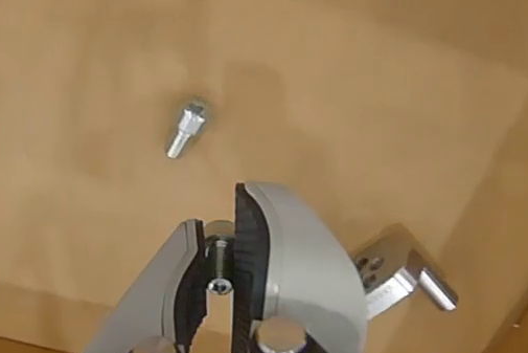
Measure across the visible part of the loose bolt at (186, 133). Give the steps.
Actual size ≈ 2.2 cm
Endpoints: (176, 159), (200, 99)
Size in the image = √((200 − 176)² + (159 − 99)²) = 65 px
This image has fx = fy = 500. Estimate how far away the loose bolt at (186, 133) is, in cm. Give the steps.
Depth = focal length × actual size ÷ size in the image = 500 × 2.2 ÷ 65 = 16.9 cm
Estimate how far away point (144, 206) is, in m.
0.190
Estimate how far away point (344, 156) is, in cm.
17.8
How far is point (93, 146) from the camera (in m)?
0.179
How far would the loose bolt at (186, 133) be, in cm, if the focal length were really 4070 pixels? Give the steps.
Depth = focal length × actual size ÷ size in the image = 4070 × 2.2 ÷ 65 = 137.8 cm
